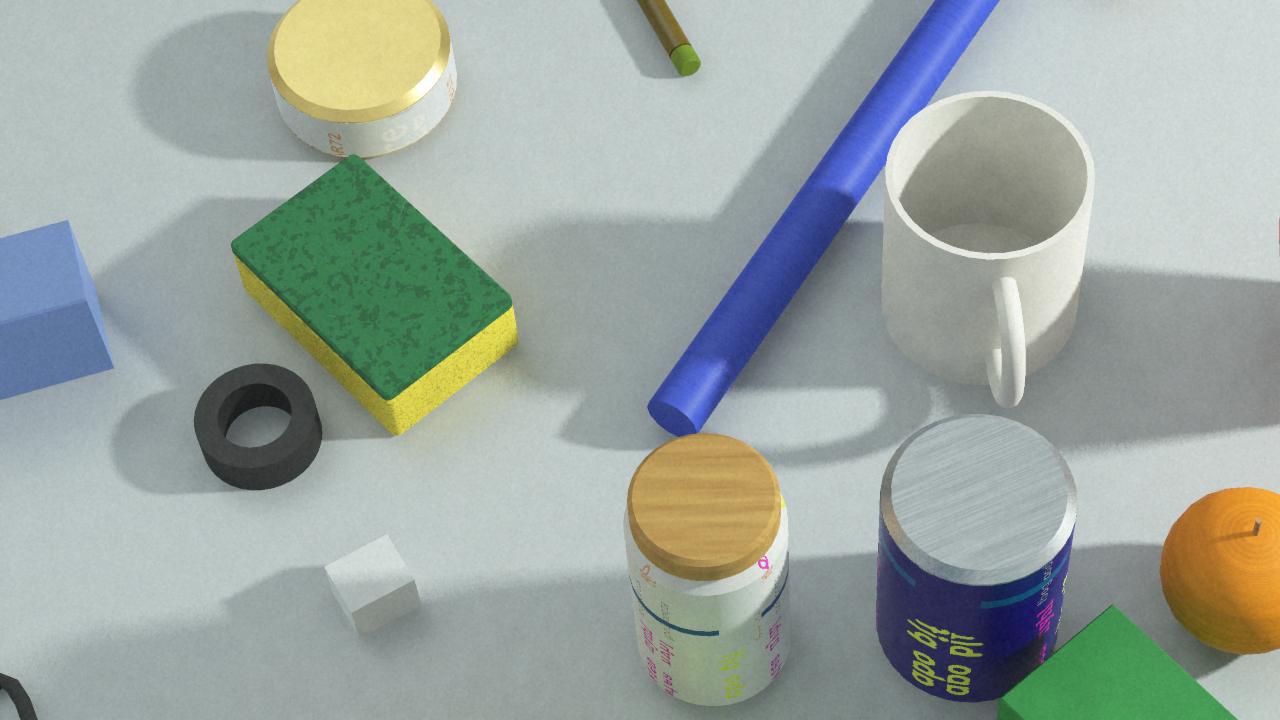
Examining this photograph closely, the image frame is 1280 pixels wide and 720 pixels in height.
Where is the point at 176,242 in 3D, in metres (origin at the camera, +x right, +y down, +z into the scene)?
(-0.211, -0.054, 1.251)

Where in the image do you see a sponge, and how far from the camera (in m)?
(376, 293), 1.186 m

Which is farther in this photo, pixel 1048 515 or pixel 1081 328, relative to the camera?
pixel 1081 328

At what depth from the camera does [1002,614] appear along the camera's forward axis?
40.87 inches

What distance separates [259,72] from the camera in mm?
1302

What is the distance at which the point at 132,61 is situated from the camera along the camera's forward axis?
1.310 m

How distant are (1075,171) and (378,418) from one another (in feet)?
1.035

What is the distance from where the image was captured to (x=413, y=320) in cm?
117.8

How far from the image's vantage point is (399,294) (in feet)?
3.889

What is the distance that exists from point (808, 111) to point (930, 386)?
0.159m

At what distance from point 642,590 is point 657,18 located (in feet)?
1.141

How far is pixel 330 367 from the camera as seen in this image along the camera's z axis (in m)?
1.199

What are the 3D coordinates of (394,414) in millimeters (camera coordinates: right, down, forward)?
(-105, 23, 1173)

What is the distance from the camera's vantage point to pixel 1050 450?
40.97 inches

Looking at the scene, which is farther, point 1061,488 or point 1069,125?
point 1069,125

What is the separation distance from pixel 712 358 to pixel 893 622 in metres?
0.154

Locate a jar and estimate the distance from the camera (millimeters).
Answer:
[709, 568], 1012 millimeters

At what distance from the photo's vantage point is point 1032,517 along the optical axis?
102.6cm

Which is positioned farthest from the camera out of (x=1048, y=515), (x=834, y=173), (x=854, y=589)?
(x=834, y=173)
